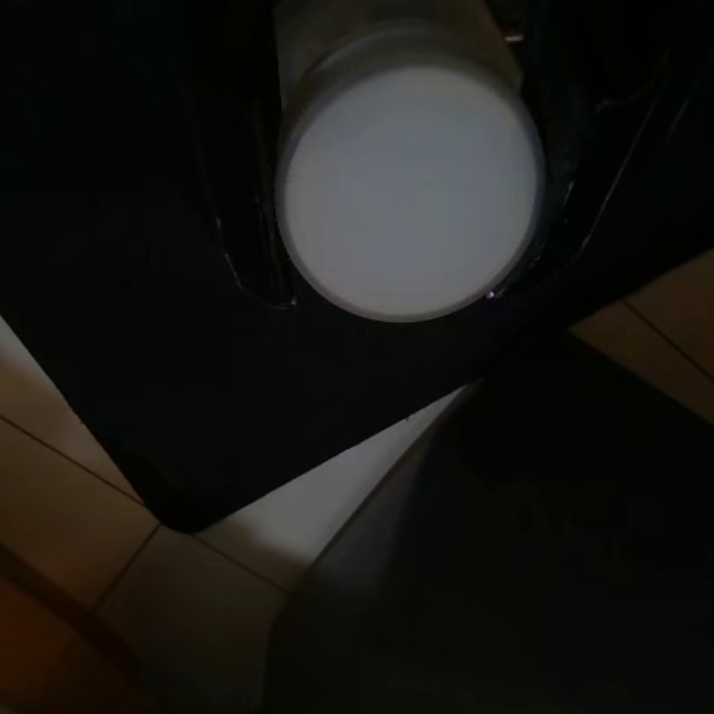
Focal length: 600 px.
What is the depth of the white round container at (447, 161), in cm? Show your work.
Real size ≈ 3.6 cm
Endpoints: (277, 161), (543, 161)
Apparent size = 543 - 277 = 266 px
Distance = focal length × real size / apparent size = 600 × 3.6 / 266 = 8.1 cm
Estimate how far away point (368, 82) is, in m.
0.073
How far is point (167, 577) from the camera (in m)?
0.830
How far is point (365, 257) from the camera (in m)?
0.084
